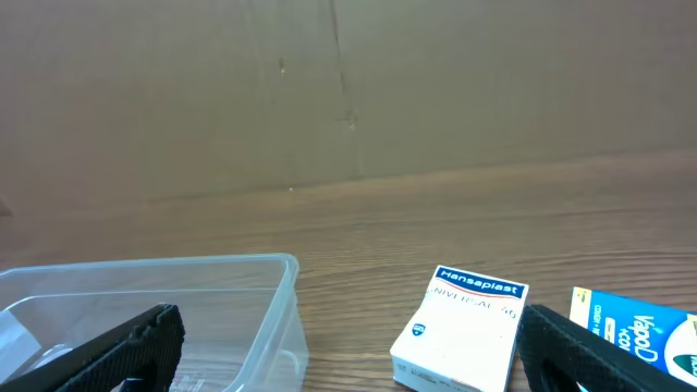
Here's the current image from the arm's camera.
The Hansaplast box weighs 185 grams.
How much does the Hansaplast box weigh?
The Hansaplast box weighs 185 grams.
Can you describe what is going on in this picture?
A clear plastic container sits at the left of a wood-grain surface, with a white Hansaplast box and a mostly blue VapoD box to its right. Two dark gripper fingers reach in from the bottom edge, and a plain brownish-grey surface fills the background.
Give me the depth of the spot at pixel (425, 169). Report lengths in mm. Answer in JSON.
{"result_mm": 625}
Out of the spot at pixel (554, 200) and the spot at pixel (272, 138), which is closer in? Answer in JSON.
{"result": "spot at pixel (554, 200)"}
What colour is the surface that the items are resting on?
The surface is brown with a wood grain.
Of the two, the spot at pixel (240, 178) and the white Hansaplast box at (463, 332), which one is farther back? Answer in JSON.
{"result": "spot at pixel (240, 178)"}
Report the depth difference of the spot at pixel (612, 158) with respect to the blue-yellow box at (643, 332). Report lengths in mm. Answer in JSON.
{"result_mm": 298}
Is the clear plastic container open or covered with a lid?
The clear plastic container is open at the top.
